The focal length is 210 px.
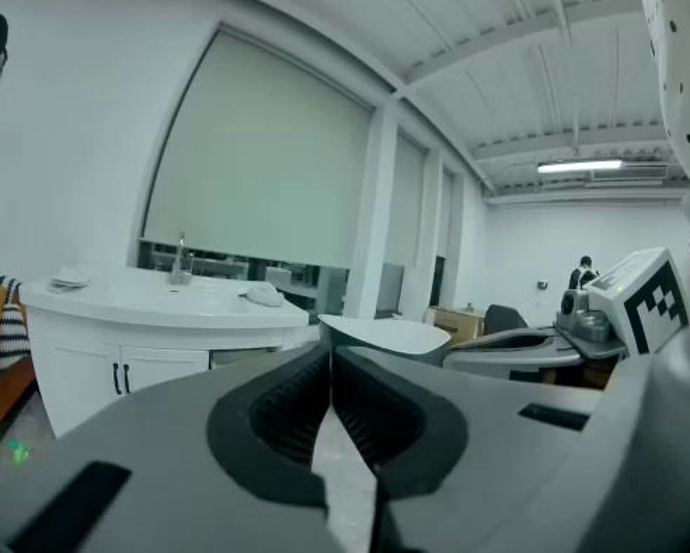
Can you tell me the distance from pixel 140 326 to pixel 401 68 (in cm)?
176.2

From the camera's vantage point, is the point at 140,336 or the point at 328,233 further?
the point at 328,233

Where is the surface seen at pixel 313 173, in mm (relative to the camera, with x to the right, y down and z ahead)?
(-162, -542, 1017)

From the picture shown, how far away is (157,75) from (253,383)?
1096 millimetres

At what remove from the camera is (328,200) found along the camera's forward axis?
113.6cm

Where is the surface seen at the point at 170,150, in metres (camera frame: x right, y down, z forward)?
(-0.704, -0.486, 0.590)

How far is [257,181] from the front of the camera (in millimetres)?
854

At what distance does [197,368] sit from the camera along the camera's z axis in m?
0.425

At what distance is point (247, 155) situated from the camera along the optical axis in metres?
0.786

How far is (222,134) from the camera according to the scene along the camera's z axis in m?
0.681

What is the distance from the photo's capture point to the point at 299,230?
1.075 metres

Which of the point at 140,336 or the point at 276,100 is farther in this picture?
the point at 276,100

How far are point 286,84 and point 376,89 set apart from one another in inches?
22.48

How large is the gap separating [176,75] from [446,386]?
1126 mm

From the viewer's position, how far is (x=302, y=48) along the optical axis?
0.633 metres

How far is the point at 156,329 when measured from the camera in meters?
0.328
